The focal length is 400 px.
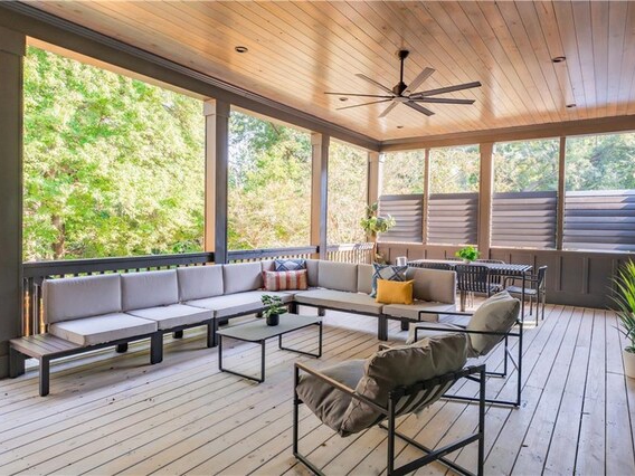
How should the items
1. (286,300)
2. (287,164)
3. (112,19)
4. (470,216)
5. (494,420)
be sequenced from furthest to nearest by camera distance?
(287,164), (470,216), (286,300), (112,19), (494,420)

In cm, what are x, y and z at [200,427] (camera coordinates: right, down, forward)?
(-78, 127, 271)

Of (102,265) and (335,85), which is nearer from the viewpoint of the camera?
(102,265)

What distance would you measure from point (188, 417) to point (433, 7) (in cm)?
374

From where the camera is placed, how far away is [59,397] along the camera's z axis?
318cm

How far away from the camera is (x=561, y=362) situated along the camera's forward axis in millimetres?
3970

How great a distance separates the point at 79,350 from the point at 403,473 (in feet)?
9.47

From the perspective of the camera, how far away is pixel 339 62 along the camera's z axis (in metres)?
4.58

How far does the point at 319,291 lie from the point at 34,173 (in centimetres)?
558

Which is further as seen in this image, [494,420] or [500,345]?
[500,345]

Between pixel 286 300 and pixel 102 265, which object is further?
pixel 286 300

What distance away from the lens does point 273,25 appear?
12.4 feet

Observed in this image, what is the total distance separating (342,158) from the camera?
40.2ft

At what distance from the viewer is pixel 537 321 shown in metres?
5.58

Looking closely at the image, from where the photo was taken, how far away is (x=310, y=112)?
686 cm

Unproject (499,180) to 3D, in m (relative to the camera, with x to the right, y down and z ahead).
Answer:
(3.93, -1.24, 8.48)

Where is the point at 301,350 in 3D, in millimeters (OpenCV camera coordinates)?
(-172, 1224, 4366)

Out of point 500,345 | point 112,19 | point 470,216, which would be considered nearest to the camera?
point 112,19

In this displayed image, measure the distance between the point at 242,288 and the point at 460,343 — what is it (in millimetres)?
3861

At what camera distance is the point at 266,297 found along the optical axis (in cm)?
402

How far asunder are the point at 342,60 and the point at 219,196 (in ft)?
7.84

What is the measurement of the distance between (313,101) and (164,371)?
14.2 feet

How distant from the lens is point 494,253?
301 inches
